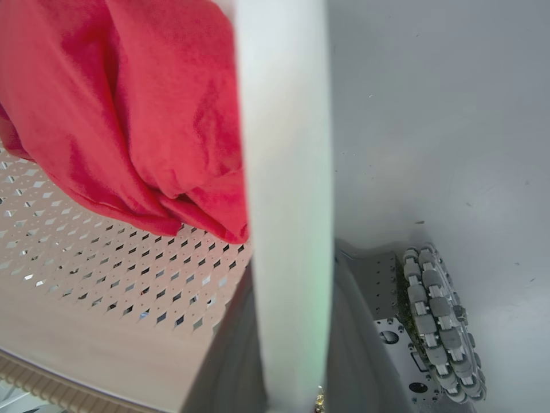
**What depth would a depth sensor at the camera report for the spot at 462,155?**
349 mm

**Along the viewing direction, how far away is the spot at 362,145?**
388 mm

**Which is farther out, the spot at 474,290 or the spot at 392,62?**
the spot at 474,290

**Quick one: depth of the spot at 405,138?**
364 mm

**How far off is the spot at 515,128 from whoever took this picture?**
315 mm

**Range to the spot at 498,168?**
339 mm

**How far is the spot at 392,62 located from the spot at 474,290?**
359 mm

